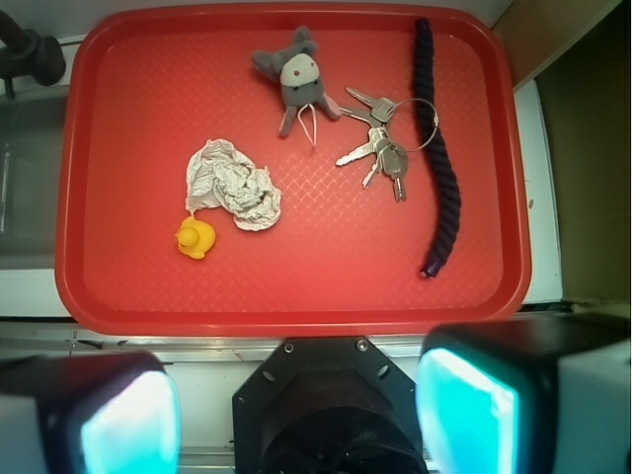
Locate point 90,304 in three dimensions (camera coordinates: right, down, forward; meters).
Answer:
(-0.190, 0.057, 0.286)

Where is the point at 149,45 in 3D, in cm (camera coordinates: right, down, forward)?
(-15.2, -19.7, 31.3)

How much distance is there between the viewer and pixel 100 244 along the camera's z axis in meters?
0.29

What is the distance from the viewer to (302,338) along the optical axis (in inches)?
10.93

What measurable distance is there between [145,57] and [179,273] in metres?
0.22

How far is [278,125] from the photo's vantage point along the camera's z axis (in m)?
0.30

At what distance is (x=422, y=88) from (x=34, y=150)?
0.40 metres

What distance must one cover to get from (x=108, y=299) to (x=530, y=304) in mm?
399

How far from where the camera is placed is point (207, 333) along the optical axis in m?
0.28

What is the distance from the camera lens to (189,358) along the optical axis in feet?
0.96

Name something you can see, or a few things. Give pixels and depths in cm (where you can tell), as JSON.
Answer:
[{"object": "silver key ring", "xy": [414, 120]}, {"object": "blue rope", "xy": [436, 148]}, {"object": "whole tray", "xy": [297, 286], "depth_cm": 29.1}]

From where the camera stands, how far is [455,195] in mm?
287

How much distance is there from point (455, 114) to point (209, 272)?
276 millimetres

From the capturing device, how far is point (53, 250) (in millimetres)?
307

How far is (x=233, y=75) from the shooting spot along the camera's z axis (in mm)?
308
